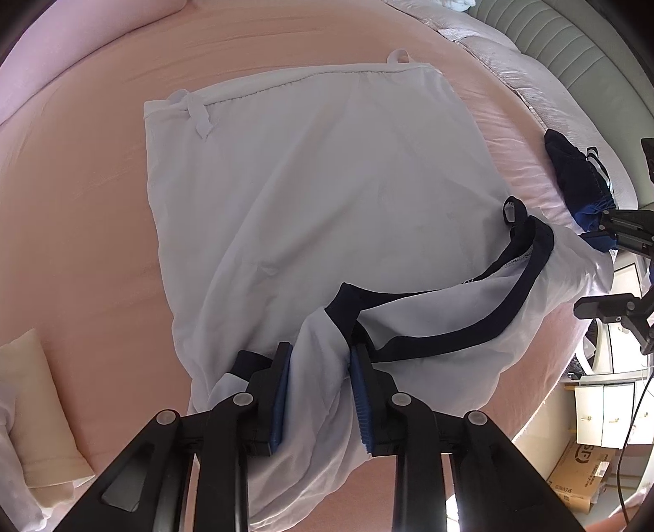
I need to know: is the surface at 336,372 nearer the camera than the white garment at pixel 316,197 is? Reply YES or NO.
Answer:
YES
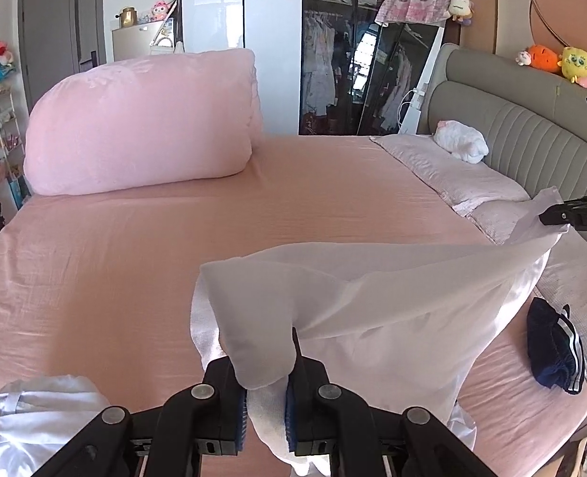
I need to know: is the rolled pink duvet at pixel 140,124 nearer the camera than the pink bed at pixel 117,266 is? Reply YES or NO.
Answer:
NO
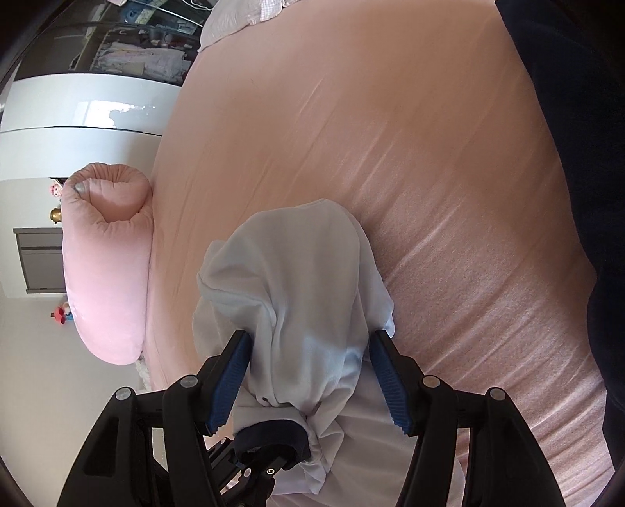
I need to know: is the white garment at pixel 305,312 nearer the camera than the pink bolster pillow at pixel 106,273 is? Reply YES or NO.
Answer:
YES
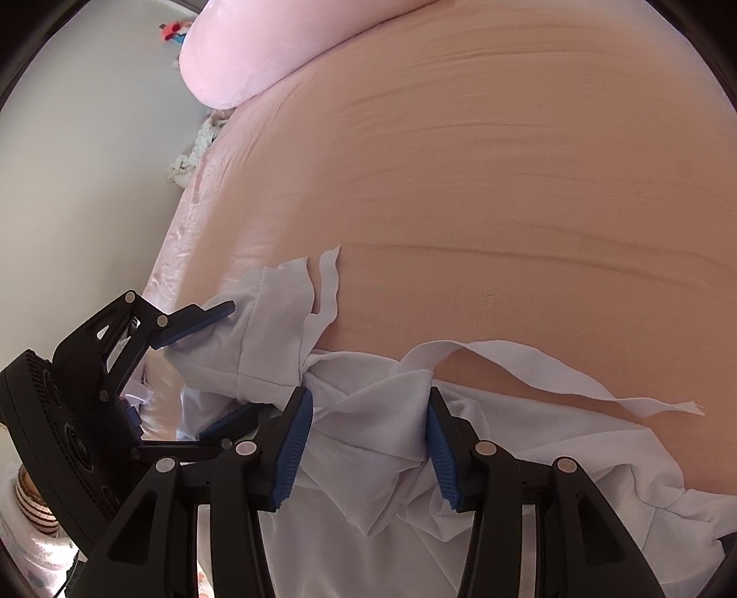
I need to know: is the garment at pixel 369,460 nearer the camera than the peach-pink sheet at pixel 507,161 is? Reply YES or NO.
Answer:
YES
